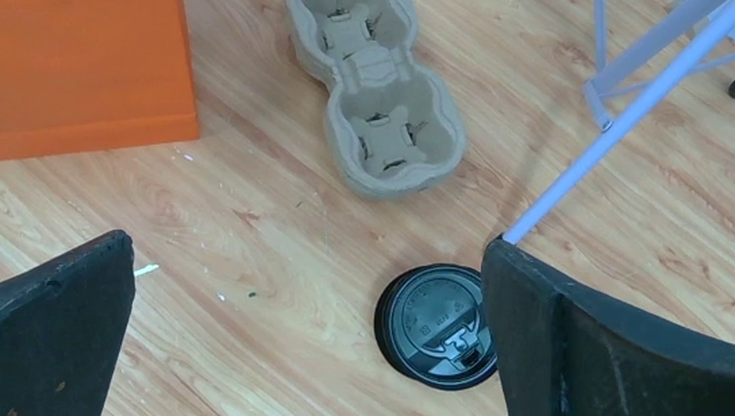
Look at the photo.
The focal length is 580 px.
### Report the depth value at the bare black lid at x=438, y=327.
Somewhere near 18 in.

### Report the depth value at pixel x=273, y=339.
Somewhere near 19 in.

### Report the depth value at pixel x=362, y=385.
Somewhere near 19 in.

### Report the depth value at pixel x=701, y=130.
Somewhere near 25 in.

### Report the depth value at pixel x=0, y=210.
Somewhere near 18 in.

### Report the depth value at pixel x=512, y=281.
Somewhere near 5 in.

